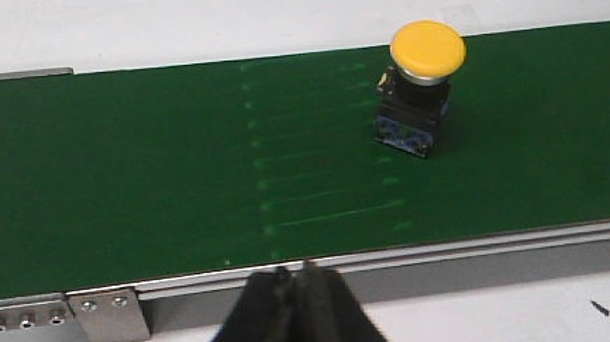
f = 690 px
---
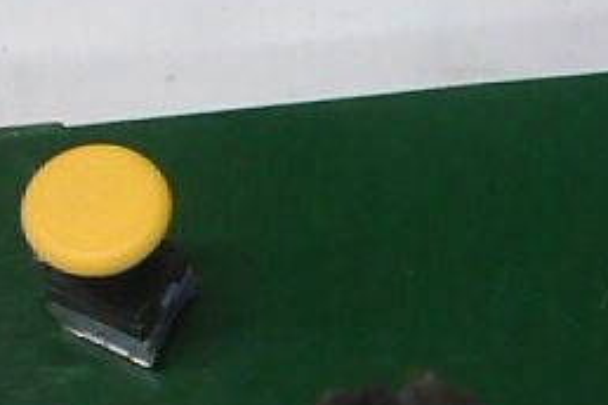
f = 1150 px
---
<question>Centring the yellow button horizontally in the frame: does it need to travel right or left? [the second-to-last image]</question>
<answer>Left</answer>
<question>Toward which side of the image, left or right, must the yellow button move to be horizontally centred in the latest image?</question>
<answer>Right</answer>
